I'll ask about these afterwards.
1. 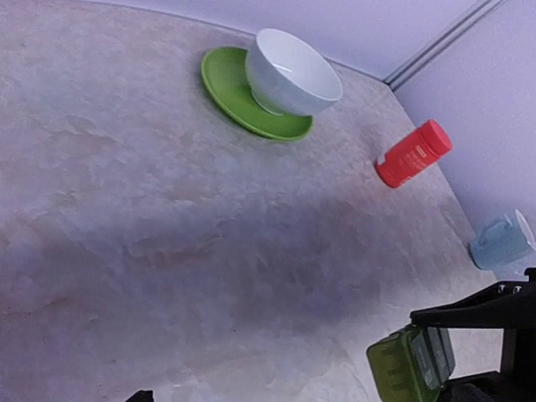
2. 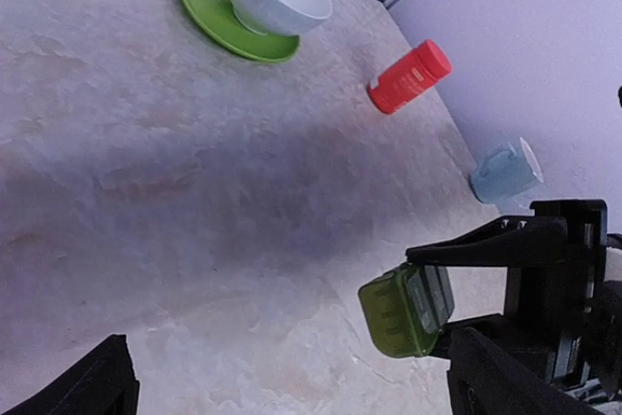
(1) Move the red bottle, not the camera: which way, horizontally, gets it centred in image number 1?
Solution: left
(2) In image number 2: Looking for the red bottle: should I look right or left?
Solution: right
